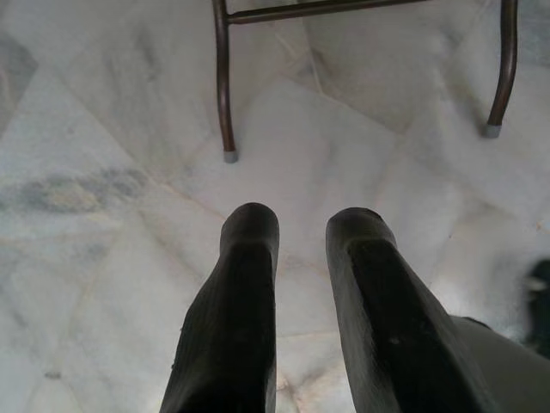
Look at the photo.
[request] What's the distance from my viewpoint to the pale tiled floor near (130, 216)?
[reply] ~66.2cm
[request] How far away does pixel (39, 81) sit from the point where this was shot?
[reply] ~70.0cm
[request] How far back from the lens is pixel (121, 269)?
[reply] ~66.0cm
[request] how far away is the pale tiled floor near (130, 216) from pixel (64, 261)
[reply] ~15.9cm
